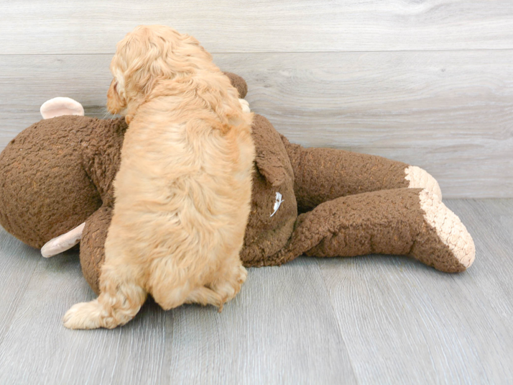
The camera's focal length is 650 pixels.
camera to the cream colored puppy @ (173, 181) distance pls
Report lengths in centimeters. 67.5
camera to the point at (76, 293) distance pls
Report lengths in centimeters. 78.9
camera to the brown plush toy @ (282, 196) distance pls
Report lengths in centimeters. 82.0
